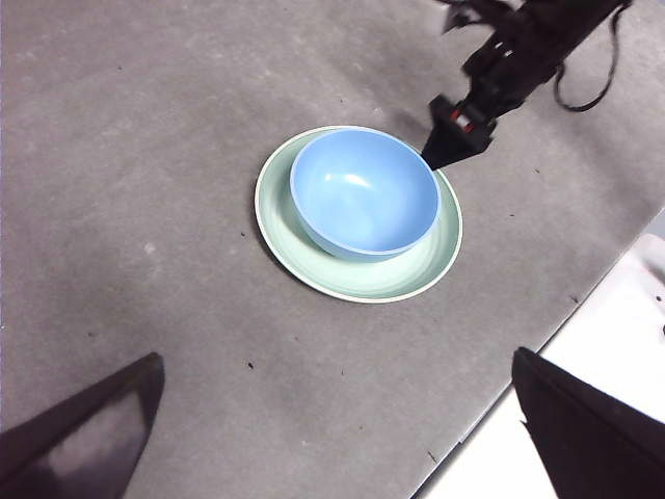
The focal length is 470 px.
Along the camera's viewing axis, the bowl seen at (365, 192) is 47.6 centimeters out.
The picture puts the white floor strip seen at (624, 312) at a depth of 47.6 centimeters.
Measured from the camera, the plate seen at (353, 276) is 42.9 centimeters away.
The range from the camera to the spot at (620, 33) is 74.3 centimeters.
